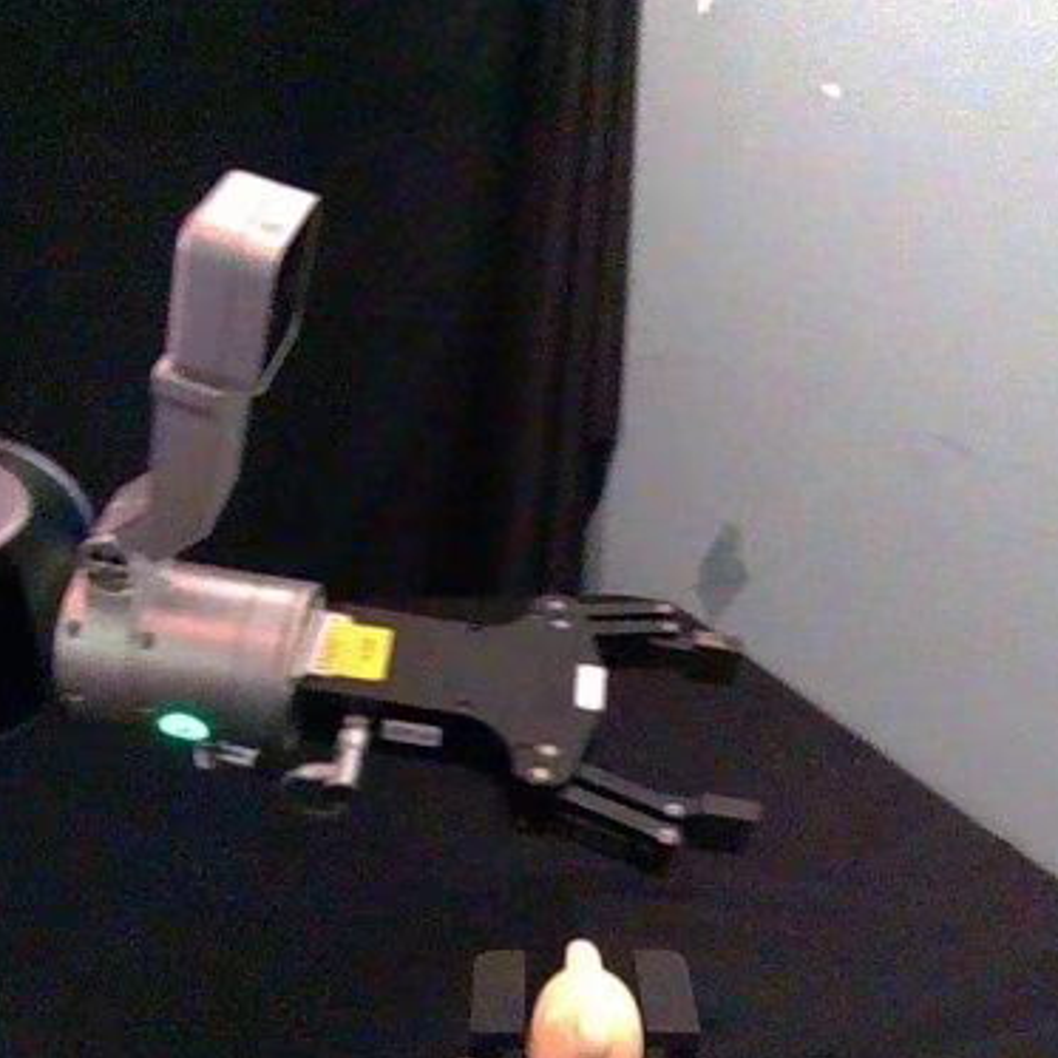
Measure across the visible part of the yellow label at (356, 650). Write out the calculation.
True span: about 2.3 cm
Edge pixels: (321, 643), (391, 657)
Apparent span = sqrt((391 - 321)^2 + (657 - 643)^2) = 71 px
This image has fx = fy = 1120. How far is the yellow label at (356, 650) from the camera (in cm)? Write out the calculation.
Distance from the camera = focal length * true span / apparent span = 1120 * 2.3 / 71 = 36.3 cm
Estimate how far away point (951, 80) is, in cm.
58.6
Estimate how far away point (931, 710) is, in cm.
62.7
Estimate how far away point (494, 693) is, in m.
0.360
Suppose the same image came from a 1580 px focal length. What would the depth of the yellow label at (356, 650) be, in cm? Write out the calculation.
Distance from the camera = focal length * true span / apparent span = 1580 * 2.3 / 71 = 51.2 cm
